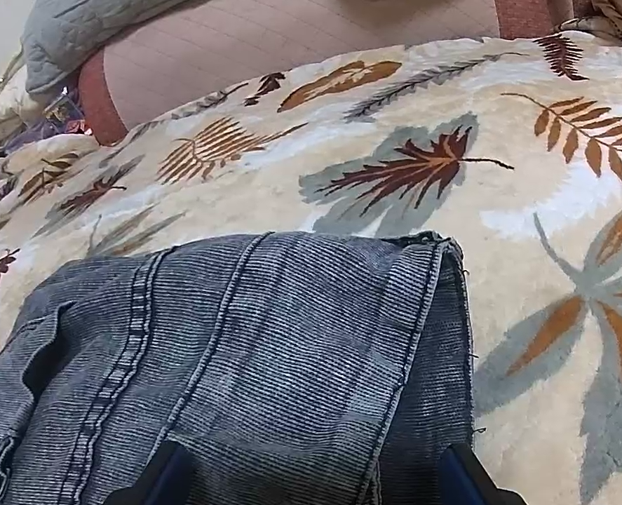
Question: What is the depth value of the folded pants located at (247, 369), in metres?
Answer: 0.137 metres

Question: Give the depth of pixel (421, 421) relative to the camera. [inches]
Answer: 5.4 inches

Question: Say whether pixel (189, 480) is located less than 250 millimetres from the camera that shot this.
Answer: Yes

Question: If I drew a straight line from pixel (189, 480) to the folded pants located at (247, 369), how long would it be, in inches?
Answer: 1.7 inches

